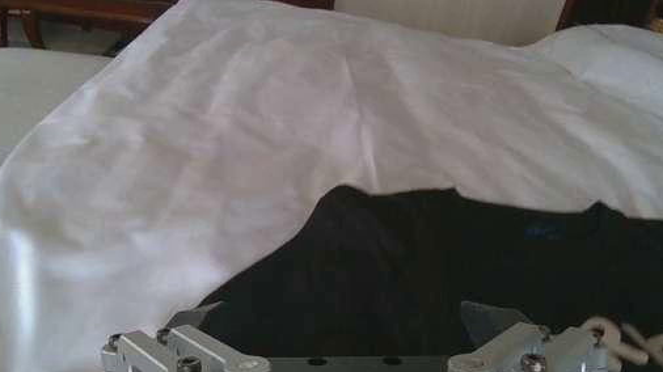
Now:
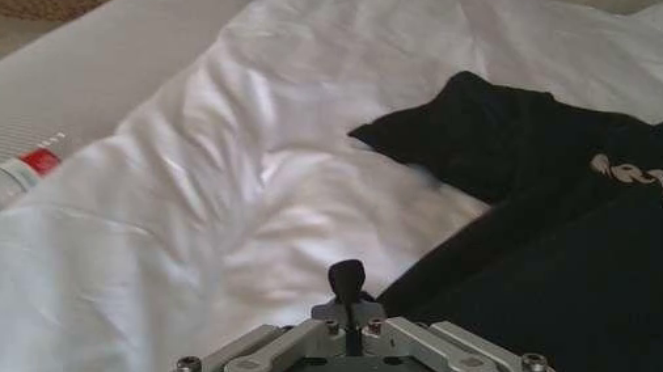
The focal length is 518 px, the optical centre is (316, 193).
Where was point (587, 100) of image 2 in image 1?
[501, 184]
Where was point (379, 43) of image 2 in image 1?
[237, 135]
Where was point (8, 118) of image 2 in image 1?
out of view
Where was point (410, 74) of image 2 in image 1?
[273, 184]
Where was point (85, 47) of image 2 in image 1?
out of view
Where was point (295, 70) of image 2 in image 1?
[96, 210]
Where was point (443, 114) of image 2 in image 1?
[309, 265]
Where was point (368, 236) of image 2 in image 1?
out of view
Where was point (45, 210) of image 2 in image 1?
out of view
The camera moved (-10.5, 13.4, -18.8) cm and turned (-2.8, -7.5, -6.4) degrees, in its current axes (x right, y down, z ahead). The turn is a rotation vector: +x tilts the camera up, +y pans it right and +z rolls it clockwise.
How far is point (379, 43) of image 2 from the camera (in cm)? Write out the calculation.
In image 1: (237, 135)
Lens distortion: small
Without the rotation = (237, 135) rotated by (2.8, 7.5, 6.4) degrees = (313, 105)
Shift in x = 313 − 379 = -66 px
Pixels from centre = 313 − 316 = -3 px
Depth = (focal length × move right − pixels from centre × move ahead) / shift = (518 × (-10.5) − (-3) × (-18.8)) / (-66) = (-5439 − 56.4) / (-66) = -5495.4 / (-66) = 83.3 cm
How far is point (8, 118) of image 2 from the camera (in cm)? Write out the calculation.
In image 1: out of view, so can't triangulate
Depth by eye ≈ 79.4 cm
